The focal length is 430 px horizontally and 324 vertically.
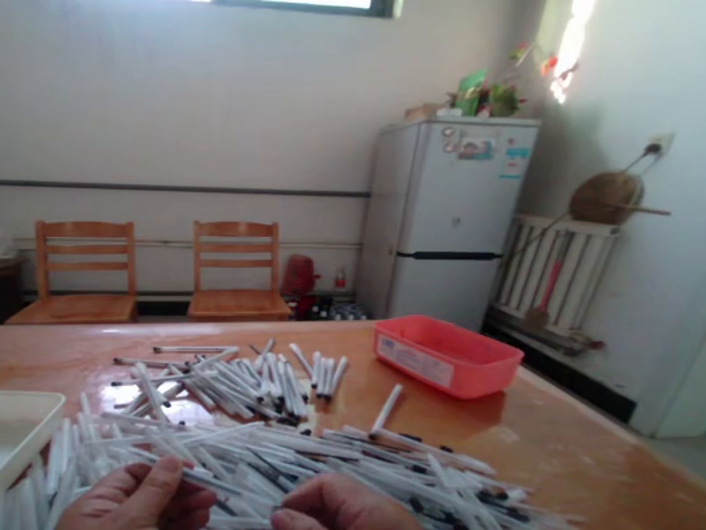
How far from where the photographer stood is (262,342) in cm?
78.0

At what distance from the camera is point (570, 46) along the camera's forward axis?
7.315 feet

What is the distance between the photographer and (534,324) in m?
2.414

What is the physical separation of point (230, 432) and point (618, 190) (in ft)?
6.540

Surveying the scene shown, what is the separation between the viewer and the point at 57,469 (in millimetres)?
346

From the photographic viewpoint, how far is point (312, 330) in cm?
91.0

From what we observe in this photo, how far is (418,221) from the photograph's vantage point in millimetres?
2162

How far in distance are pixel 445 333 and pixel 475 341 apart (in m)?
0.049

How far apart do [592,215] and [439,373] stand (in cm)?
177.8

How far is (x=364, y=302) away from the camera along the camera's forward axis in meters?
2.581

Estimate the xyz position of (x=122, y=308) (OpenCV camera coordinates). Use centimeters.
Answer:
(-101.3, 25.4, 172.5)

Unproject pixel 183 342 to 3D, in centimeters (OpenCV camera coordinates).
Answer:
(-31.0, 18.8, 73.6)

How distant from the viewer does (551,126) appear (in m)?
2.371

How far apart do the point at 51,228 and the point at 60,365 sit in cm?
157.0

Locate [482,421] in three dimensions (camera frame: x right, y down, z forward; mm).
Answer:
(163, 272, 593)

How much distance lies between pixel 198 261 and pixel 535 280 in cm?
172.5

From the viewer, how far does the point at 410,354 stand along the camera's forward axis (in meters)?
0.671
